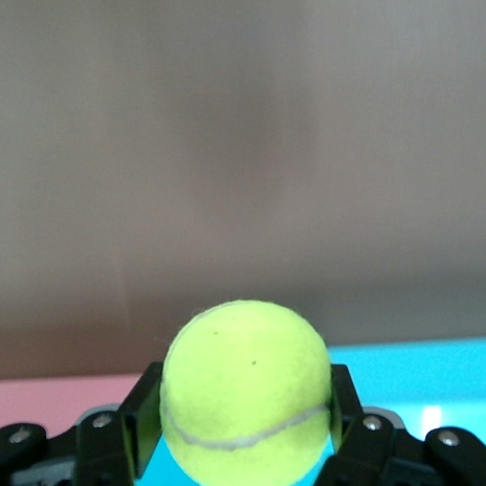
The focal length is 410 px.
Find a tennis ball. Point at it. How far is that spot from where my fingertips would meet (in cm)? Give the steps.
Where the fingertips would meet: at (251, 383), depth ≈ 16.4 cm
Tennis ball: at (246, 380), depth ≈ 12.4 cm
Ahead = object depth - fingertip depth = 12.4 - 16.4 = -4.0 cm
Right of the fingertips ≈ 0.1 cm
Down from the fingertips ≈ -1.5 cm
Straight-line distance = sqrt(ahead^2 + right^2 + down^2) = sqrt((-4.0)^2 + 0.1^2 + (-1.5)^2) = 4.3 cm
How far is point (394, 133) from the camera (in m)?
0.276
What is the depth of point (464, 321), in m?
0.290
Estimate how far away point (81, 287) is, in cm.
32.7
